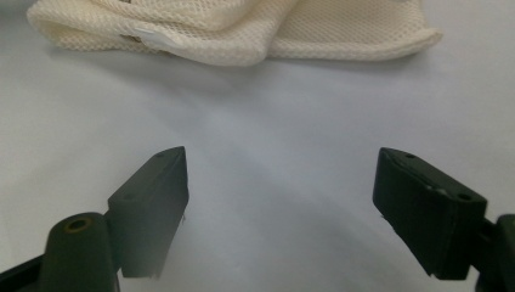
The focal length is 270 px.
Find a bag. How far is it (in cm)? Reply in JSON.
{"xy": [243, 31], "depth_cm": 16.9}
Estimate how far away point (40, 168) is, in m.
0.152
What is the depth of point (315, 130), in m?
0.153
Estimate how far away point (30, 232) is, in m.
0.134
